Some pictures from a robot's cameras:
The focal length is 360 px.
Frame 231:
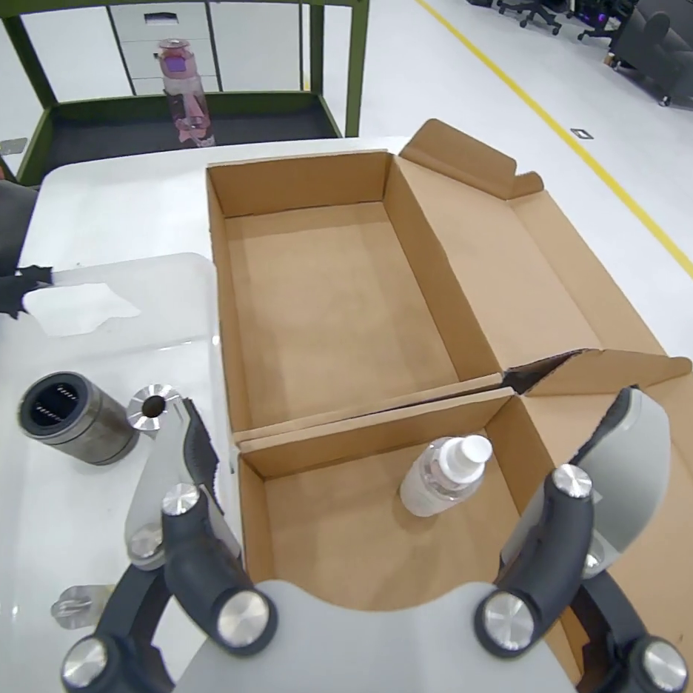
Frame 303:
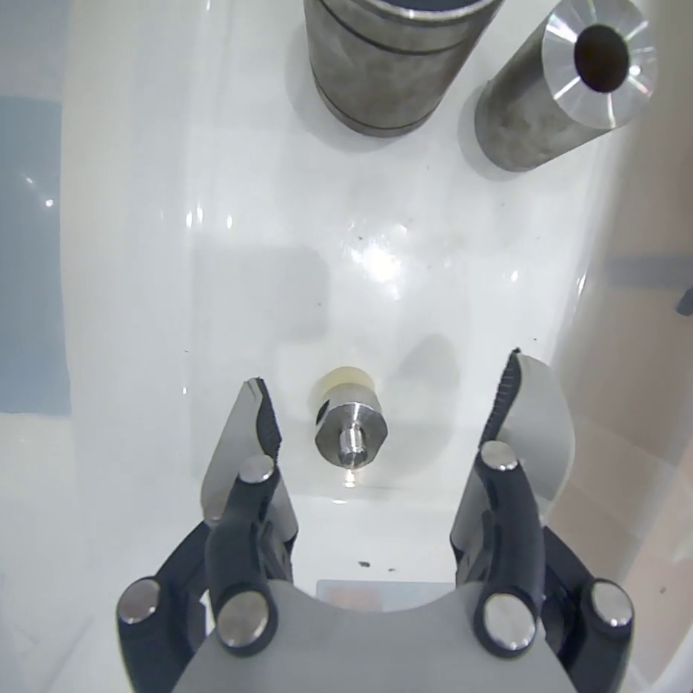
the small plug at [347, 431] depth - 0.117 m
